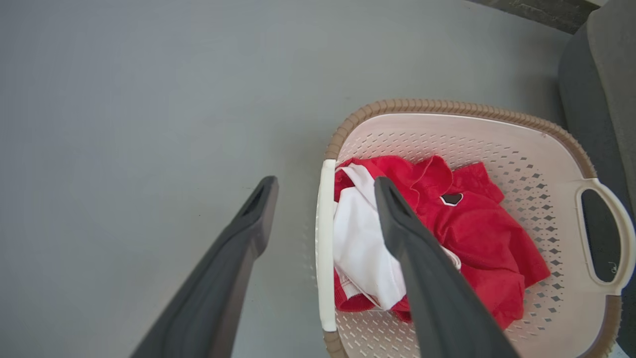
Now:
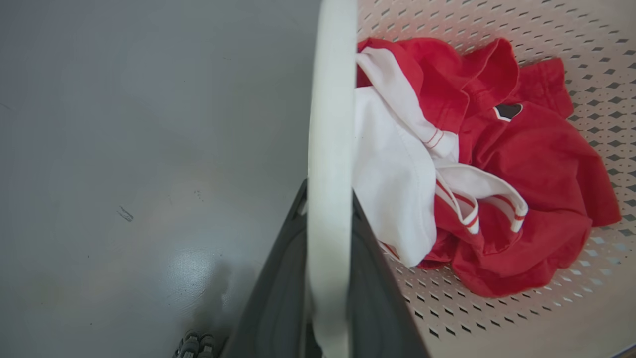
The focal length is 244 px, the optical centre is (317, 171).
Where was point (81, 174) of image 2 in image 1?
[62, 320]
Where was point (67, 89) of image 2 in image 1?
[71, 215]
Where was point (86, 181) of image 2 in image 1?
[65, 330]
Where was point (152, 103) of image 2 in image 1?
[164, 235]
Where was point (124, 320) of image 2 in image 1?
out of view
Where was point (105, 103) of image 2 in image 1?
[109, 234]
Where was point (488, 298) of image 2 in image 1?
out of view
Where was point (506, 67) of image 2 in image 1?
moved
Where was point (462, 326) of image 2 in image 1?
out of view
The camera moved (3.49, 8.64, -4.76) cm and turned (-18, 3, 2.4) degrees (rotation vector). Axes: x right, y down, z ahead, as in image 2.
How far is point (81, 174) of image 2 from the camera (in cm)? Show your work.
Same point in image 1: (62, 320)
Lens distortion: too large to triangulate
Depth ≈ 30.9 cm
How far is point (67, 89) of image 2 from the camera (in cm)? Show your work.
Same point in image 1: (71, 215)
Lens distortion: too large to triangulate
Depth ≈ 29.3 cm
